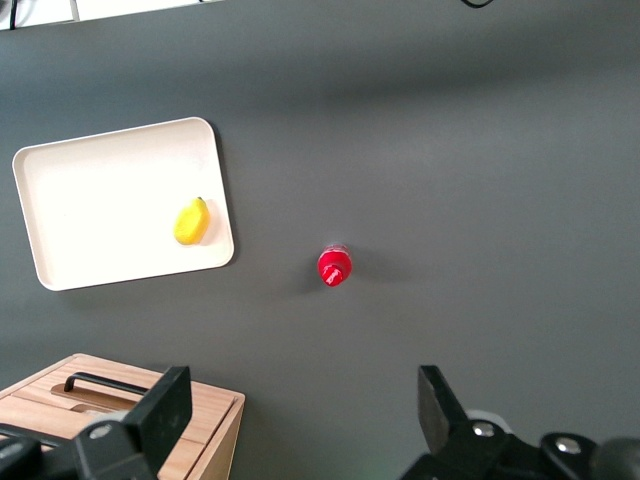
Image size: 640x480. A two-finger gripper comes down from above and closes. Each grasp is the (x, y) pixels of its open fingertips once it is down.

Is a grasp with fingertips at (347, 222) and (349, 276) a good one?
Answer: No

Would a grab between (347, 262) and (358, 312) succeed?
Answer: No

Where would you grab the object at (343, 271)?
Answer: [[312, 267], [354, 268]]

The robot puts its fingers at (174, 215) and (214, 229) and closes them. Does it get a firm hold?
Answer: Yes

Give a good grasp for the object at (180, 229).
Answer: [[176, 214], [212, 230]]

